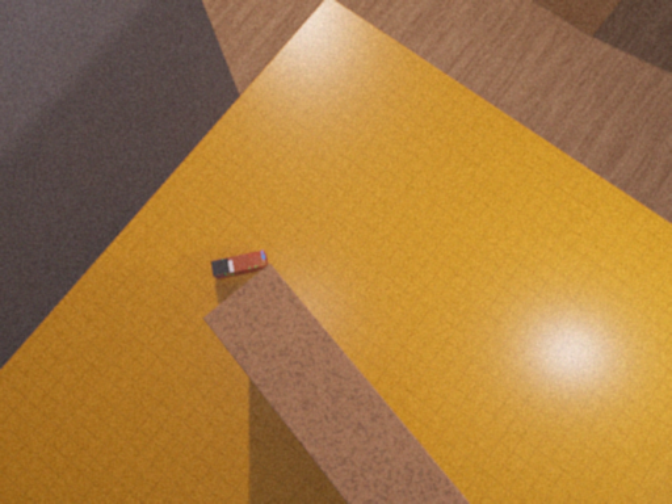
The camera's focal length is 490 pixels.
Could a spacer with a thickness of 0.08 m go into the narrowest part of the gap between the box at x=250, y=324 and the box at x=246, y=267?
No.
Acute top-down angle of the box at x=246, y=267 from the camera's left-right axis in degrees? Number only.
12
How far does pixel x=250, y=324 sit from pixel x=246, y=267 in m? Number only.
0.19
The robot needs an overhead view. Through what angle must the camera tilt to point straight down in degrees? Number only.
12
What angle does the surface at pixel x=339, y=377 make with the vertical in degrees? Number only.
90
